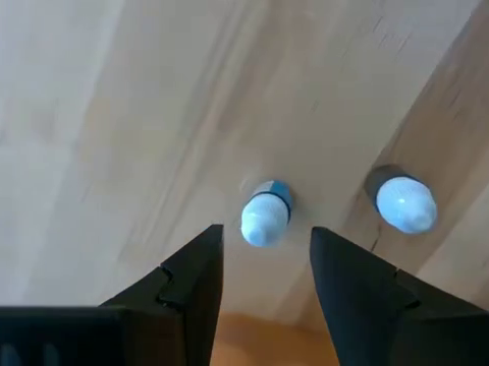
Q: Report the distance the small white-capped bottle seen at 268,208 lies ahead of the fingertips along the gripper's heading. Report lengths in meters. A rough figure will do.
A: 0.02 m or so.
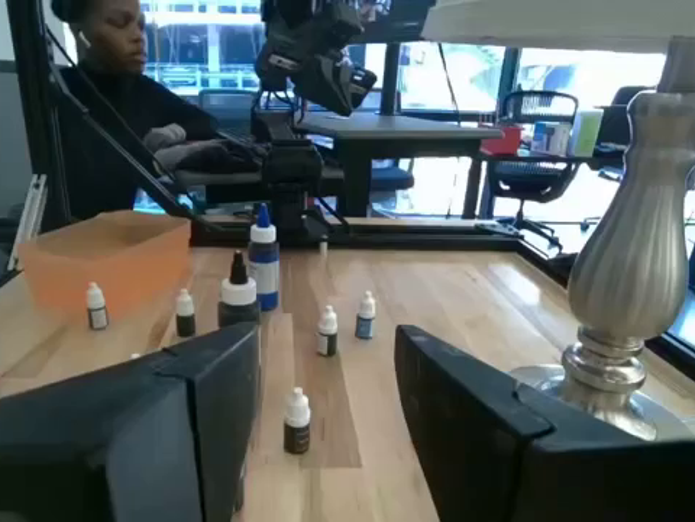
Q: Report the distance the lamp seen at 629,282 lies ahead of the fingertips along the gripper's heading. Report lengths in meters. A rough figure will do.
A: 0.15 m or so.
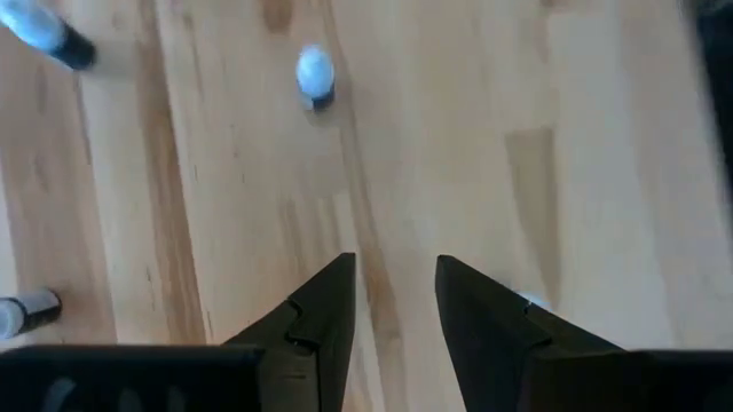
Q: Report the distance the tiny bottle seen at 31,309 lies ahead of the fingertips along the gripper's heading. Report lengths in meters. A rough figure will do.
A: 0.05 m or so.
